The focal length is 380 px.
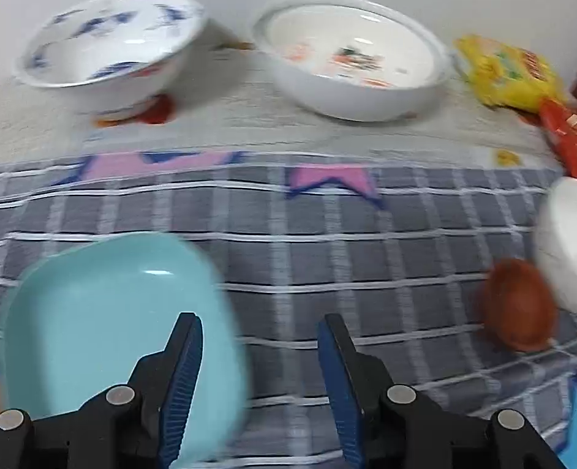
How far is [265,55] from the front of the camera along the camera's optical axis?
0.295m

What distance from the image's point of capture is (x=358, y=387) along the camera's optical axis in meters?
0.083

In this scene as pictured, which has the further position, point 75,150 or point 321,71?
point 321,71

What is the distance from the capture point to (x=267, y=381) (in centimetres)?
20.8

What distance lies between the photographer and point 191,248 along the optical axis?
217mm

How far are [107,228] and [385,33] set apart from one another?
1.175 ft

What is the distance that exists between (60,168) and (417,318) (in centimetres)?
31.2

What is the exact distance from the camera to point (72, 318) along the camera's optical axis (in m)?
0.211

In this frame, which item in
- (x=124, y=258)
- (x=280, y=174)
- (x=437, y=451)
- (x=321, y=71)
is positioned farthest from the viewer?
(x=321, y=71)

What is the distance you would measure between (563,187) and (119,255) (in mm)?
354

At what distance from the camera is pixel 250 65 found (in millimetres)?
389

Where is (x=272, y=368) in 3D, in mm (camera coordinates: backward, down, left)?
(-214, 79, 8)

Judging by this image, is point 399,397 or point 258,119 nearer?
point 399,397

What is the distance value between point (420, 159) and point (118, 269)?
26.3 cm

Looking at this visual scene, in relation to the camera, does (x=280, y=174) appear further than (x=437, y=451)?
Yes

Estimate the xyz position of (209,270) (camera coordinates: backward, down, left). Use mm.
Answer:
(-209, 20, 44)

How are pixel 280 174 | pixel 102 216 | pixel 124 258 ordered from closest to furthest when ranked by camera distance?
pixel 124 258
pixel 102 216
pixel 280 174

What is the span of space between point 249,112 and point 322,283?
0.183 meters

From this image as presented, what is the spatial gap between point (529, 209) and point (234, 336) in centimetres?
30.1

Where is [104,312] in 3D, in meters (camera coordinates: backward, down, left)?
(-0.216, 0.050, 0.116)

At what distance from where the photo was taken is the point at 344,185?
298 mm

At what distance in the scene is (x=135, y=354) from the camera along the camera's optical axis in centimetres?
20.6

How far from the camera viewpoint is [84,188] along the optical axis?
26.2cm
